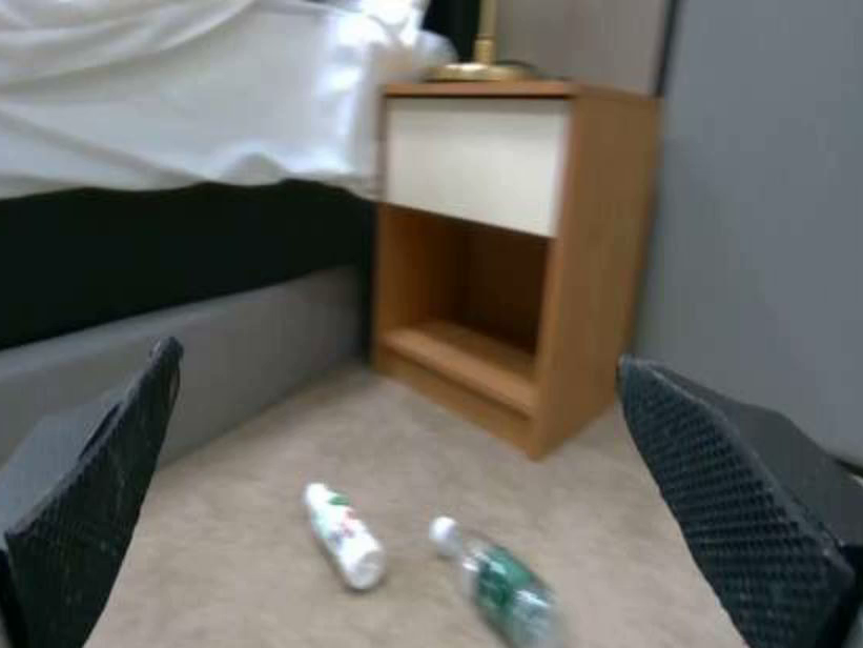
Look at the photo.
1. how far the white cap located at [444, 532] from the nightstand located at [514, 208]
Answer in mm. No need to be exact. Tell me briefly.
Approximately 399 mm.
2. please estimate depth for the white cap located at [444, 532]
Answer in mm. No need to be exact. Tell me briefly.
Its depth is about 637 mm.
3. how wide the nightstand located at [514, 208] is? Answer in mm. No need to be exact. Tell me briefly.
About 495 mm, judging by the image.
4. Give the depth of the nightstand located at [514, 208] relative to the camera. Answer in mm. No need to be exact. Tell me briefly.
Close to 793 mm.
